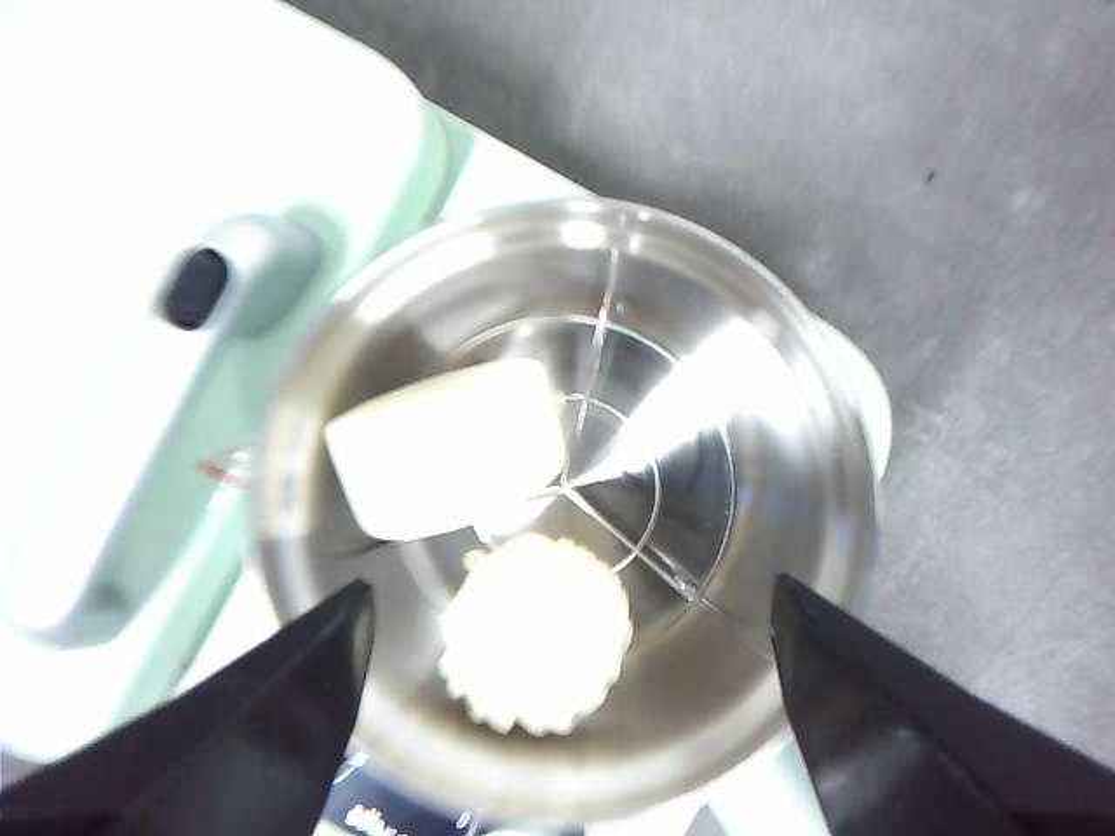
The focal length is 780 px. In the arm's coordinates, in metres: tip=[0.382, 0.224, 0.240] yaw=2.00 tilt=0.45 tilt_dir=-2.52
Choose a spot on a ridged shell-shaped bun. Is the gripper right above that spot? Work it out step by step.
Ridged shell-shaped bun: at (532, 633)
Where the gripper would land: (606, 535)
Gap right in the image: about -0.019 m
Gap up in the image: about -0.024 m
Image right, in the arm's axes = (cos(yaw), sin(yaw)) = (cos(2.00), sin(2.00)) = (-0.416, 0.909)
Image up, in the arm's axes = (-sin(yaw), cos(yaw)) = (-0.909, -0.416)
Move = gap right * image right + gap up * image up = -0.019 * (-0.416, 0.909) + (-0.024) * (-0.909, -0.416) = (0.030, -0.007) m
Target = tip + move = (0.382, 0.224) + (0.030, -0.007) = (0.412, 0.217) m
Length of the move = sqrt(0.030^2 + (-0.007)^2) = 0.031 m
Lined up (within 0.02 m)? 0.031 >= 0.02, so no
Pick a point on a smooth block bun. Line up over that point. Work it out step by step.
Smooth block bun: at (446, 446)
Where the gripper would land: (606, 535)
Gap right in the image: about -0.038 m
Gap up in the image: about 0.026 m
Image right, in the arm's axes = (cos(yaw), sin(yaw)) = (cos(2.00), sin(2.00)) = (-0.416, 0.909)
Image up, in the arm's axes = (-sin(yaw), cos(yaw)) = (-0.909, -0.416)
Move = gap right * image right + gap up * image up = -0.038 * (-0.416, 0.909) + 0.026 * (-0.909, -0.416) = (-0.008, -0.045) m
Target = tip + move = (0.382, 0.224) + (-0.008, -0.045) = (0.374, 0.179) m
Length of the move = sqrt((-0.008)^2 + (-0.045)^2) = 0.046 m
Lined up to begin with (within 0.02 m)? 0.046 >= 0.02, so no
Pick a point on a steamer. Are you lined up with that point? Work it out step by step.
Steamer: at (765, 349)
Where the gripper would land: (606, 535)
Gap right in the image: about 0.040 m
Gap up in the image: about 0.051 m
Image right, in the arm's axes = (cos(yaw), sin(yaw)) = (cos(2.00), sin(2.00)) = (-0.416, 0.909)
Image up, in the arm's axes = (-sin(yaw), cos(yaw)) = (-0.909, -0.416)
Move = gap right * image right + gap up * image up = 0.040 * (-0.416, 0.909) + 0.051 * (-0.909, -0.416) = (-0.063, 0.015) m
Target = tip + move = (0.382, 0.224) + (-0.063, 0.015) = (0.319, 0.239) m
Length of the move = sqrt((-0.063)^2 + 0.015^2) = 0.065 m
Lined up (within 0.02 m)? 0.065 >= 0.02, so no
